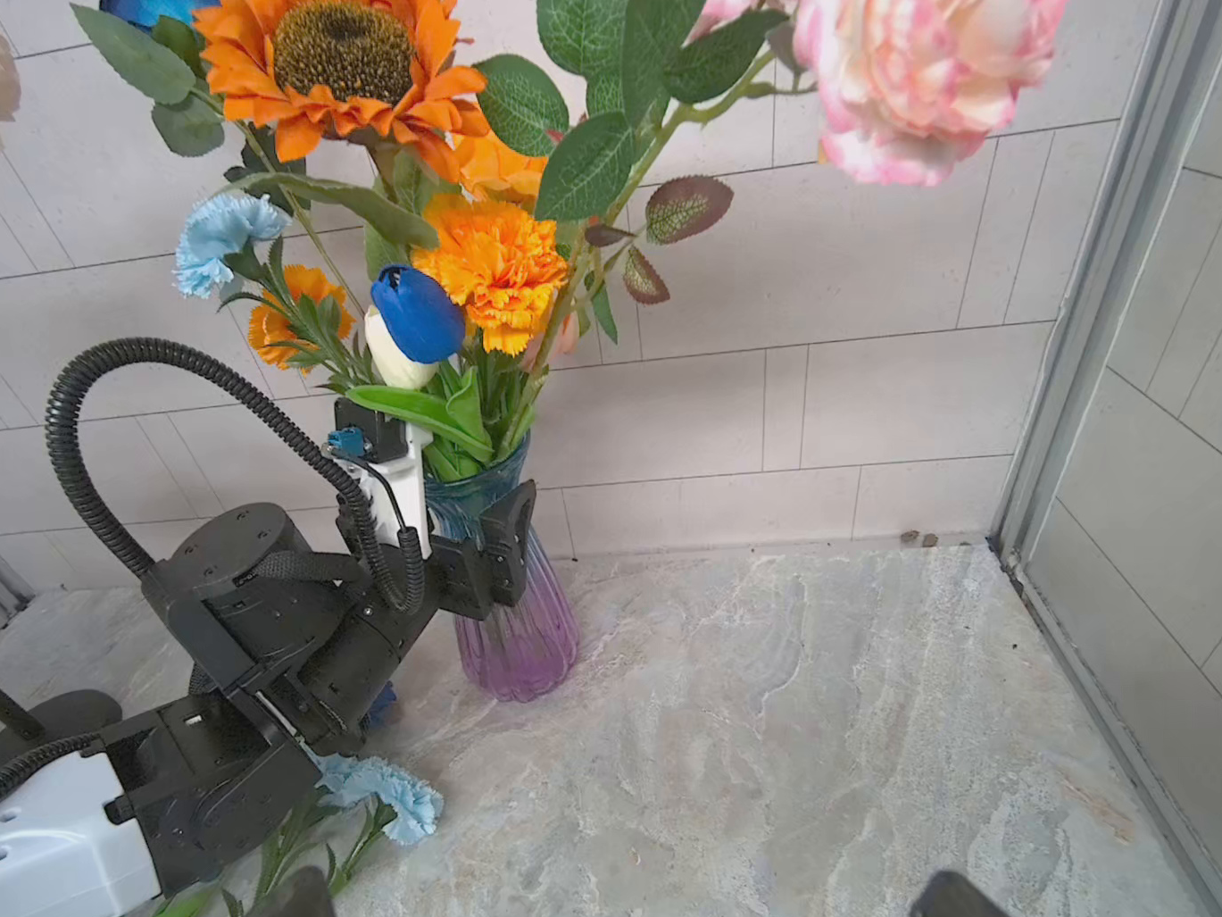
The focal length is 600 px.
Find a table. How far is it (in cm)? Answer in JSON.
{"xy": [812, 728], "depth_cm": 47.2}
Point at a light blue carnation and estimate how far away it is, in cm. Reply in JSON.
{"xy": [223, 241], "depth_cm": 27.3}
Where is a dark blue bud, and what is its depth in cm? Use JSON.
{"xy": [418, 310], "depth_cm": 28.8}
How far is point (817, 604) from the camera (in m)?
0.564
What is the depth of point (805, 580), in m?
0.590
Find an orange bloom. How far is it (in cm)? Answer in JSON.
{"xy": [498, 263], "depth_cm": 30.3}
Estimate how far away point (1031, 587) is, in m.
0.578
